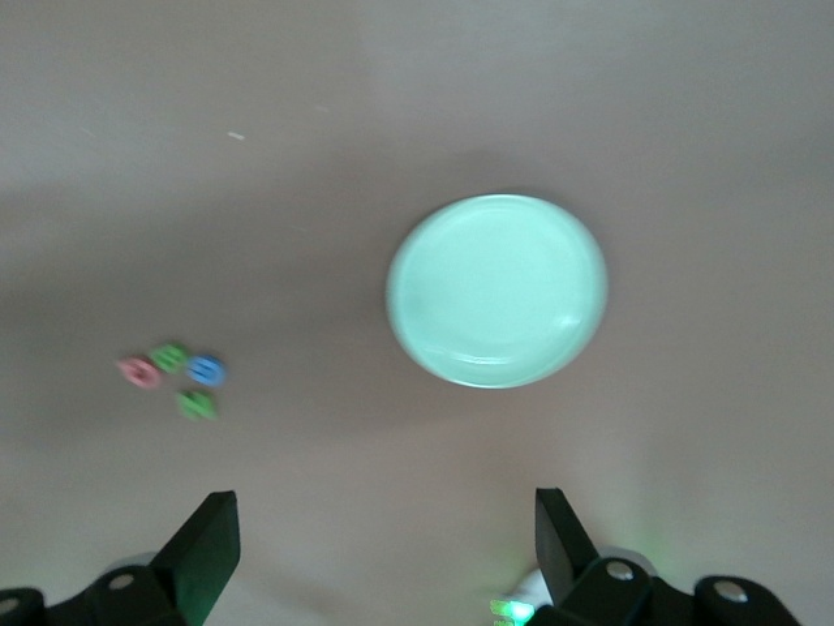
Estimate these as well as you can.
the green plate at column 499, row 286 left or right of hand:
Right
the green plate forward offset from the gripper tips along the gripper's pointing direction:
34.1 cm
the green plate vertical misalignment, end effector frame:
Up 4.9 cm
